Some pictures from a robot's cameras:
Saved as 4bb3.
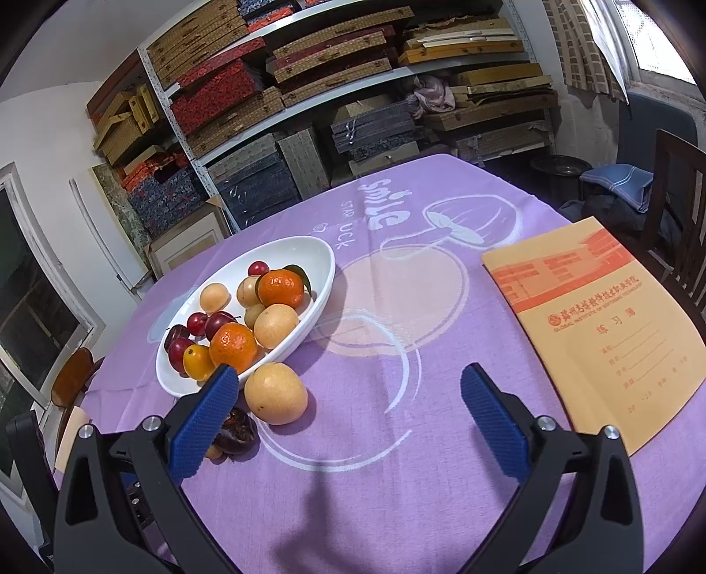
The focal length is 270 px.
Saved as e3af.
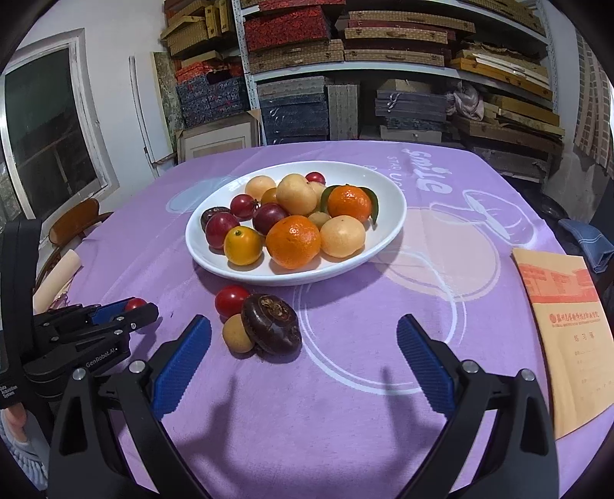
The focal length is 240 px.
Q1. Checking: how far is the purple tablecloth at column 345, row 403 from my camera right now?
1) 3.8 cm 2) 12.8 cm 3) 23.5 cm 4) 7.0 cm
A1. 2

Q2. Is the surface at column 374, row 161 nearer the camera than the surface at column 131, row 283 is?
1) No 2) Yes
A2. 1

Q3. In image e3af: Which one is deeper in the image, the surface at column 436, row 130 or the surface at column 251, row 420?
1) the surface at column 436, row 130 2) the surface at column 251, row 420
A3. 1

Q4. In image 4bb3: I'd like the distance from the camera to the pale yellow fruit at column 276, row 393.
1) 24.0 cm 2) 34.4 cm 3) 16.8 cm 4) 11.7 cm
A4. 3

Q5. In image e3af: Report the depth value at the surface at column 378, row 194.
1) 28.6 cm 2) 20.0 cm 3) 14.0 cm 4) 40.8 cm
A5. 1

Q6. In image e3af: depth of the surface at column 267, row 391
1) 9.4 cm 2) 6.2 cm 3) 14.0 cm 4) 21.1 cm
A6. 3

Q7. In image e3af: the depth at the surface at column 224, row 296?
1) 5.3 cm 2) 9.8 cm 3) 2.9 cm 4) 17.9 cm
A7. 4

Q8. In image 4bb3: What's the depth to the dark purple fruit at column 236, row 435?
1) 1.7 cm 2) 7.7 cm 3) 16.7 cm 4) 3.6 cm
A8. 3

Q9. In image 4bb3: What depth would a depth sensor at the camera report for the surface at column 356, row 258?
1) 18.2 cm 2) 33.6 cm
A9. 2

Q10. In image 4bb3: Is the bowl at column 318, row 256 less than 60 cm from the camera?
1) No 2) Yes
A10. 2

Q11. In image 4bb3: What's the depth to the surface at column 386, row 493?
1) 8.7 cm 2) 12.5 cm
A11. 2

